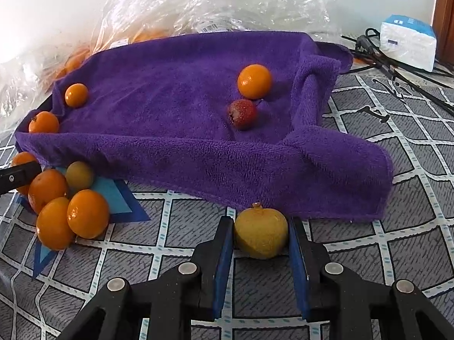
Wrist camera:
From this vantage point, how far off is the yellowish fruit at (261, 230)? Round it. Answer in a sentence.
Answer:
The yellowish fruit at (261, 230) lies at roughly 11 centimetres from the camera.
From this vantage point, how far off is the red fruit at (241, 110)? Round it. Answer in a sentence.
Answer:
The red fruit at (241, 110) lies at roughly 17 centimetres from the camera.
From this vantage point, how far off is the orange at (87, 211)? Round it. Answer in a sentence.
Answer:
The orange at (87, 211) lies at roughly 12 centimetres from the camera.
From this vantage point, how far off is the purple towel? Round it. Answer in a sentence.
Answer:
The purple towel lies at roughly 20 centimetres from the camera.
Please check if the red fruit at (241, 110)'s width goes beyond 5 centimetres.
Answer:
no
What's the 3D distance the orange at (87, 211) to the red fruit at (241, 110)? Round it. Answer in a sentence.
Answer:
The 3D distance between the orange at (87, 211) and the red fruit at (241, 110) comes to 13 centimetres.
